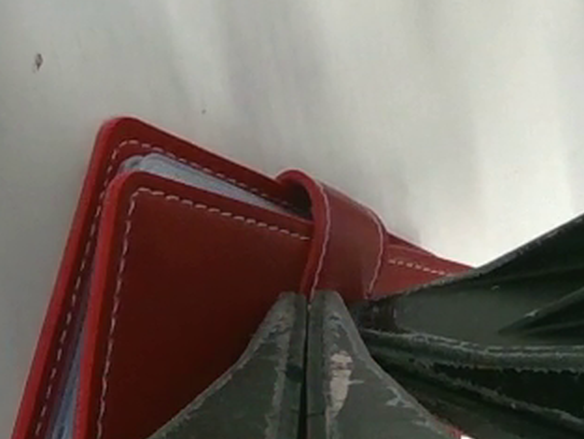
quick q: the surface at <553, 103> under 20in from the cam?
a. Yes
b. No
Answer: a. Yes
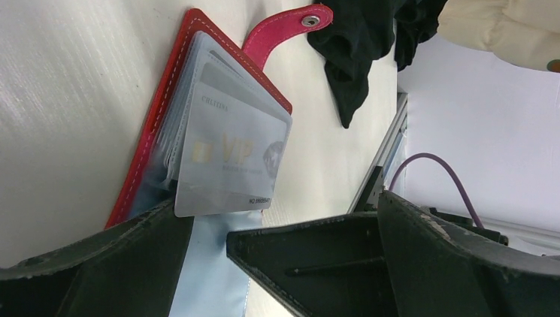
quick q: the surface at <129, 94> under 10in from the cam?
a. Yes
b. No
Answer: a. Yes
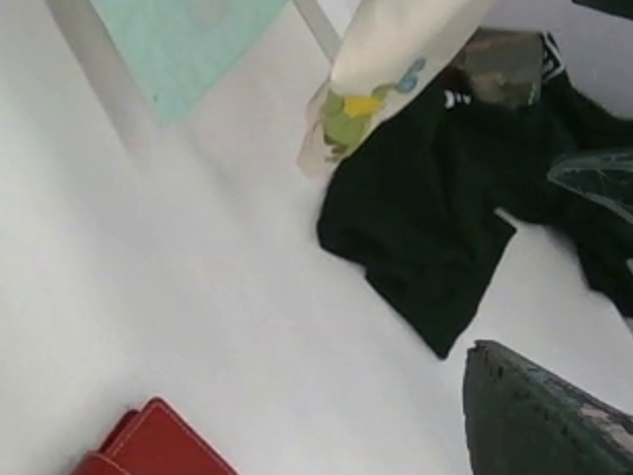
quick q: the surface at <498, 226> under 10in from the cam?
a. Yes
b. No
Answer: b. No
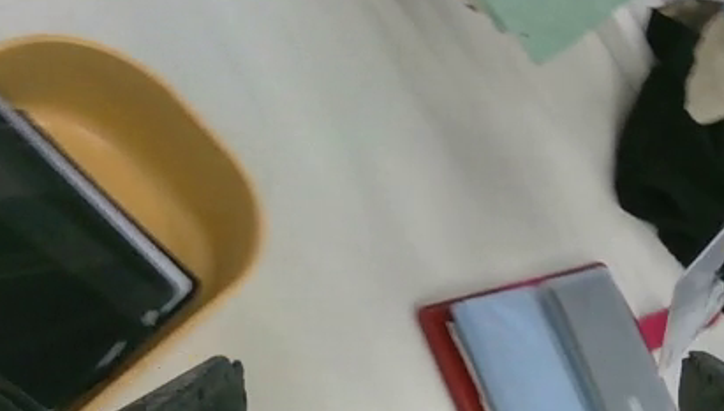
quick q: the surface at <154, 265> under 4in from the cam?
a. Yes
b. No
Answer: b. No
